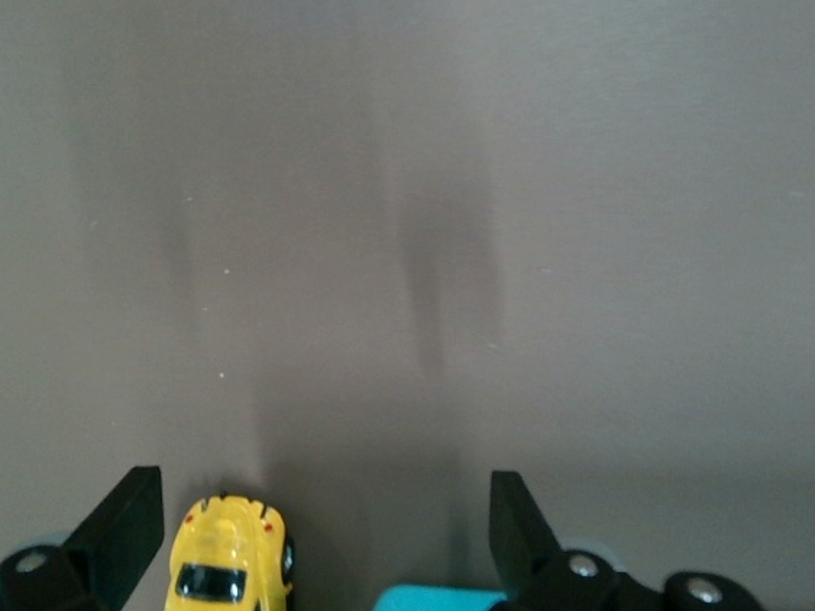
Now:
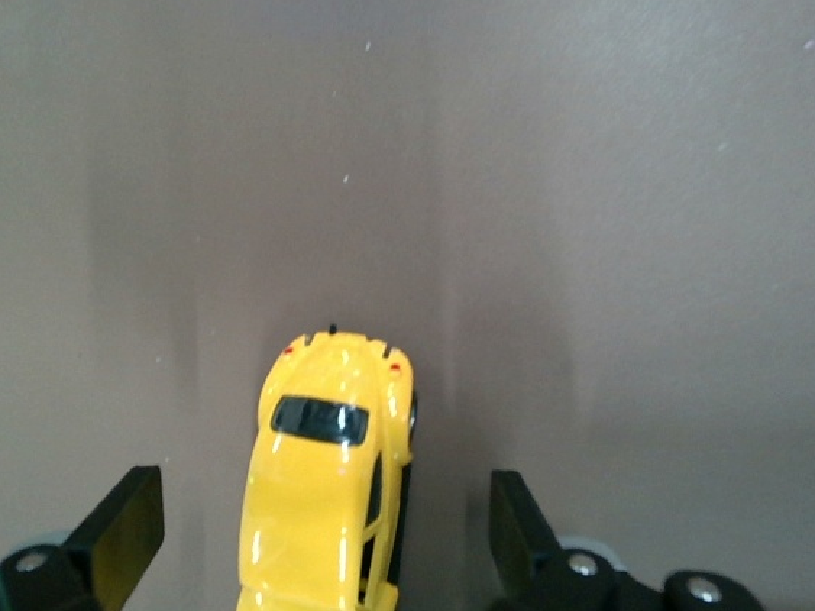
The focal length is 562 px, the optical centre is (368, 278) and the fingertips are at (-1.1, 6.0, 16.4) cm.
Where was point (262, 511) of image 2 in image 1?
out of view
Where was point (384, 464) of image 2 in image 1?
[262, 607]
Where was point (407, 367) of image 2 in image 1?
[279, 524]
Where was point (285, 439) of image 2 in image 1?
[185, 602]
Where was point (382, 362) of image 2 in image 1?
[259, 524]
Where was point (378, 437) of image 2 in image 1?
[255, 589]
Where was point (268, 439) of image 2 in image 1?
[173, 601]
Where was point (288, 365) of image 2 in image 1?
[189, 532]
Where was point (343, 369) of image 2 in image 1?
[228, 537]
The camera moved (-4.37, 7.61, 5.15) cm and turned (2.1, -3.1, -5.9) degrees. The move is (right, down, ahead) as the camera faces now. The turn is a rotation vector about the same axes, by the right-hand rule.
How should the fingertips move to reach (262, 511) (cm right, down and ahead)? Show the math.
In image 1: out of view, so can't triangulate
Estimated depth ≈ 14.4 cm
Right of the camera = (x - centre x) · depth / focal length = (262 - 368) · 14.4 / 562 = -2.7 cm
Down from the camera = (y - centre y) · depth / focal length = (511 - 278) · 14.4 / 562 = 6.0 cm
Offset = (right, down, depth) - fingertips = (-2.7, 6.0, 14.4) - (-1.1, 6.0, 16.4) = (-1.6, 0.0, -2.0) cm
Would closing now pinch that exact spot? yes
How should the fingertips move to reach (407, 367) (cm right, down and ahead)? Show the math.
In image 1: (279, 524)
Lens distortion: small
Corrected for the turn = (279, 524) rotated by (-2.1, 3.1, 5.9) degrees = (283, 538)
Disparity in y = 538 - 367 = 171 px
Pixels from centre = 538 - 278 = 260 px
Depth = (focal length · move down - pixels from centre · move ahead) / disparity = (562 · 7.61 - 260 · 5.15) / 171 = (4276.82 - 1339) / 171 = 2937.82 / 171 = 17.2 cm
Right of the camera = (x - centre x) · depth / focal length = (407 - 368) · 17.2 / 562 = 1.2 cm
Down from the camera = (y - centre y) · depth / focal length = (367 - 278) · 17.2 / 562 = 2.7 cm
Offset = (right, down, depth) - fingertips = (1.2, 2.7, 17.2) - (-1.1, 6.0, 16.4) = (2.3, -3.3, 0.8) cm
Would closing now pinch that exact spot? no
